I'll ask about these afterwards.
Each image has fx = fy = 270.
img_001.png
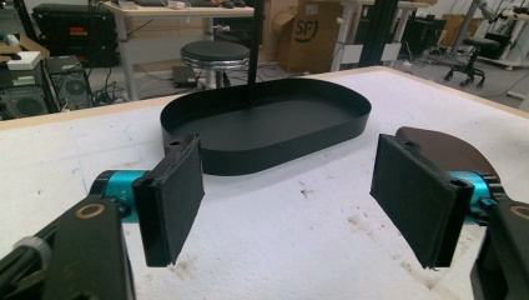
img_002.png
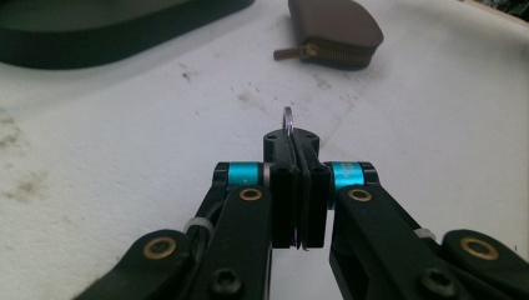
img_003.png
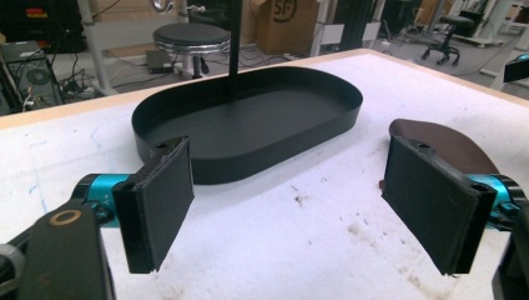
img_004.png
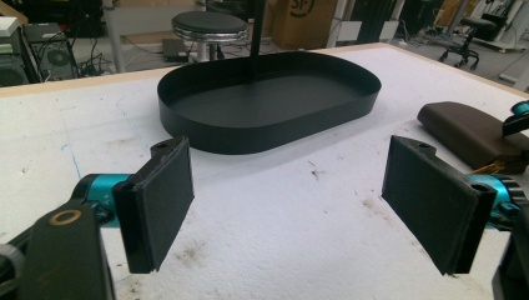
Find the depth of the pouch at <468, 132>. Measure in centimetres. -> about 28.7 cm
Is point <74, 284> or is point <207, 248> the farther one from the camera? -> point <207, 248>
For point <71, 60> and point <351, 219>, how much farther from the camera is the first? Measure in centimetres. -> about 111.8 cm
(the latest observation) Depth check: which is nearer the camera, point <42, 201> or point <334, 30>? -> point <42, 201>
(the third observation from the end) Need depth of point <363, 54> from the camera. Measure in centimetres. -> about 25.0 cm
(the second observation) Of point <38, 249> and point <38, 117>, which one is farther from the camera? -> point <38, 117>
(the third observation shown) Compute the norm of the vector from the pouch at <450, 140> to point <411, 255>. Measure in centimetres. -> about 16.4 cm
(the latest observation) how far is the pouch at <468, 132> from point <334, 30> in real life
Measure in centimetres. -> about 214.4 cm
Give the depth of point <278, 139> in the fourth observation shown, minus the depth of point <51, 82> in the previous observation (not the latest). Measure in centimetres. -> -103.3 cm
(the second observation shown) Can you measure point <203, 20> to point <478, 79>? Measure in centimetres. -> about 30.6 cm
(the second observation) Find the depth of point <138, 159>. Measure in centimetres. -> about 16.4 cm
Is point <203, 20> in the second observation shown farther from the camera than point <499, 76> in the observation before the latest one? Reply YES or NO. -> NO
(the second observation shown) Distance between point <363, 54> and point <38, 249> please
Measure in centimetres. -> about 26.9 cm
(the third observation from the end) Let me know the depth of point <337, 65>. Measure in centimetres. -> about 26.6 cm
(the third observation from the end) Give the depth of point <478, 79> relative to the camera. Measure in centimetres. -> about 30.1 cm
